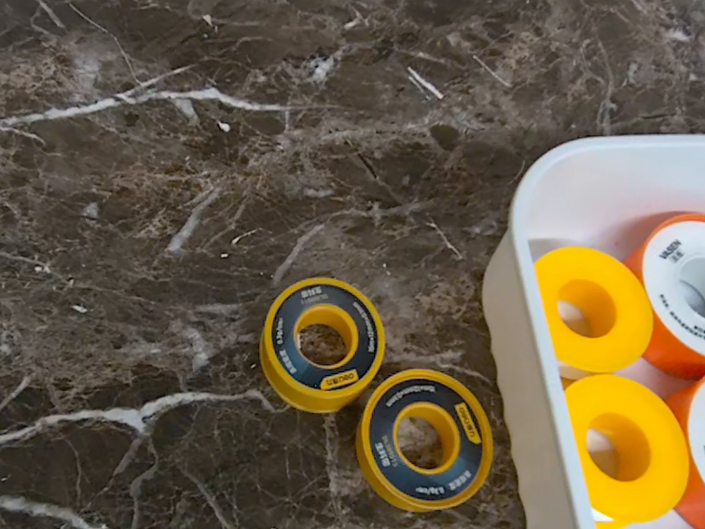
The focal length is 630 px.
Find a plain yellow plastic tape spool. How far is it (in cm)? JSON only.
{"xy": [580, 276], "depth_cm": 28.8}
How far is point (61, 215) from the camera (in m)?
0.311
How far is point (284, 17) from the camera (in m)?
0.370
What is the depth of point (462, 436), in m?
0.269
